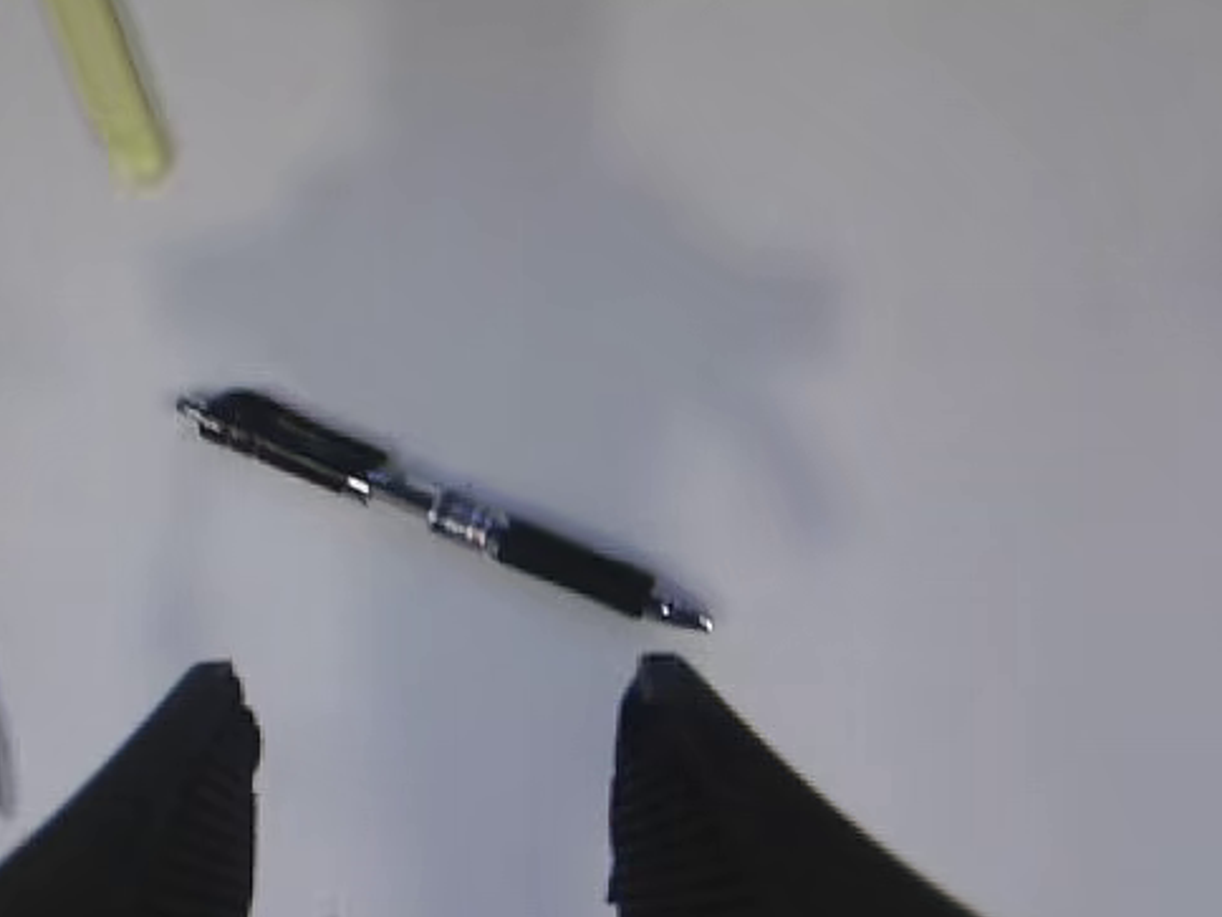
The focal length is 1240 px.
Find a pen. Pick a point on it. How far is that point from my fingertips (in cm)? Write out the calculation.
Where the fingertips would meet: pixel (425, 694), depth ≈ 12.1 cm
Pen: pixel (243, 420), depth ≈ 32.3 cm
Forward = object depth - fingertip depth = 32.3 - 12.1 = 20.2 cm
Right of the fingertips ≈ -4.9 cm
Down from the fingertips ≈ -2.9 cm
Straight-line distance = sqrt(forward^2 + right^2 + down^2) = sqrt(20.2^2 + (-4.9)^2 + (-2.9)^2) = 21.0 cm
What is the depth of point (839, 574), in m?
0.300
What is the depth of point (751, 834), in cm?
8.5
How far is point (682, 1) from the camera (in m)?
0.312
